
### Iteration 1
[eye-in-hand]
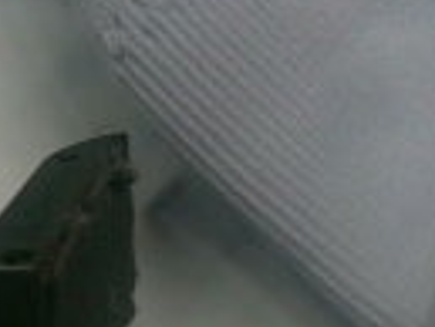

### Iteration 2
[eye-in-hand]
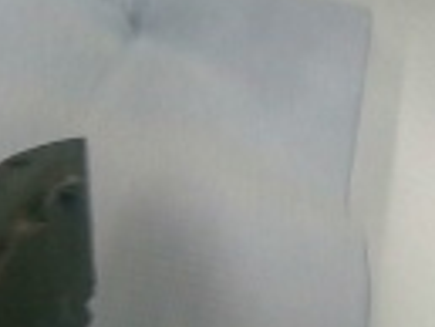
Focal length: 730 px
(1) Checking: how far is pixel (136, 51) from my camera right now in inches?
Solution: 7.8 in
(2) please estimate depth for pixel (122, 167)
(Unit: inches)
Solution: 7.1 in
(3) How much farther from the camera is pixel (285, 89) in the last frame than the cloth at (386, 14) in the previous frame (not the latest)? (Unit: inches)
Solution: 3.6 in
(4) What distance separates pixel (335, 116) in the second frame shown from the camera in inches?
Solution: 7.7 in
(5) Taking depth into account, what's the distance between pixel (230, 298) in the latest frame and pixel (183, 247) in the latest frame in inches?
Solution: 0.6 in
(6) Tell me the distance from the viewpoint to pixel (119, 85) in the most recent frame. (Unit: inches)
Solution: 7.6 in
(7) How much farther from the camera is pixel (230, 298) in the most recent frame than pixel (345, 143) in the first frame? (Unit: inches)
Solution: 2.8 in
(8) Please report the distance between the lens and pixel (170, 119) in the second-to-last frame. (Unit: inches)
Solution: 3.7 in
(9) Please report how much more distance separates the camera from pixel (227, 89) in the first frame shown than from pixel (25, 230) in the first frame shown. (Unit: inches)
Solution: 0.9 in
